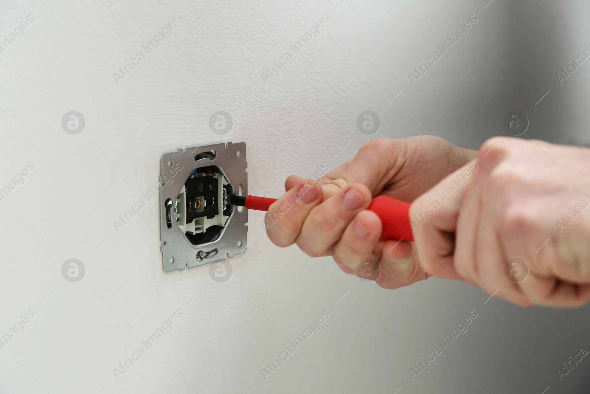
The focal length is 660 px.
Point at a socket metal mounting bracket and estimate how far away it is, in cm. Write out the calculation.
Pixel: (172, 191)
Edge pixels: (190, 267), (213, 144)
Apparent size = √((213 - 190)² + (267 - 144)²) = 125 px
Real size ≈ 7.9 cm
Distance from the camera = focal length × real size / apparent size = 660 × 7.9 / 125 = 41.7 cm
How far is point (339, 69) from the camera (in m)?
0.496
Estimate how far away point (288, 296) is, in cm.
49.9
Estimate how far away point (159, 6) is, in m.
0.383
